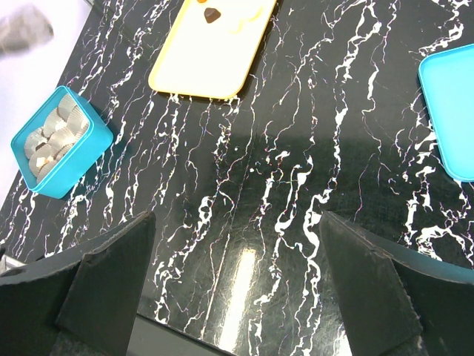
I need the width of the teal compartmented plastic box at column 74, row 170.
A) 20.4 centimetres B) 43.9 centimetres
A) 20.4 centimetres

